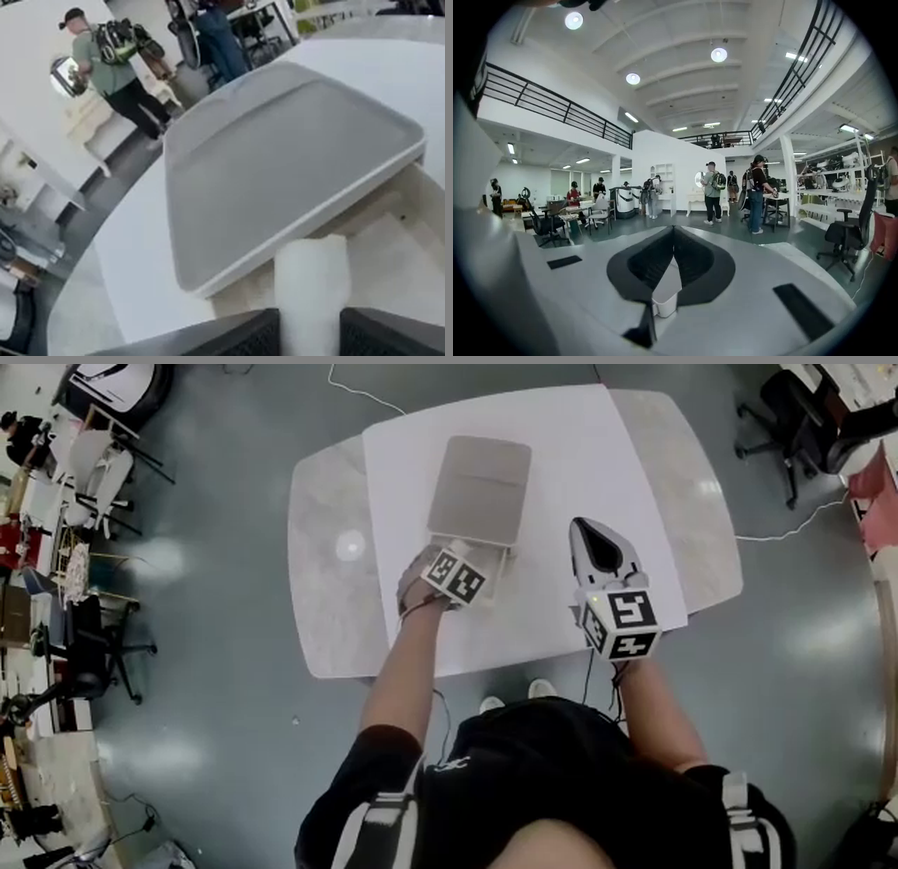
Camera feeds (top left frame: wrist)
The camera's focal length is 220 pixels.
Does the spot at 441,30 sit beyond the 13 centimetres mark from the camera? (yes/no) Yes
